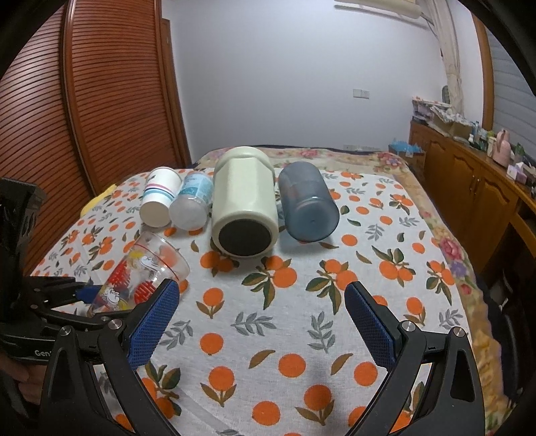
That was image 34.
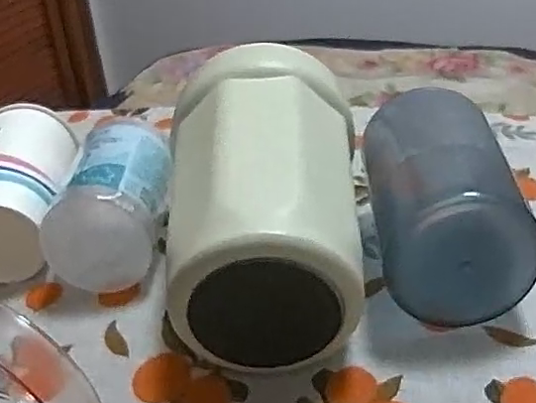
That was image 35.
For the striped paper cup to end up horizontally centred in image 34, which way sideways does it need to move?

right

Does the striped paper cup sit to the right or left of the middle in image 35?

left

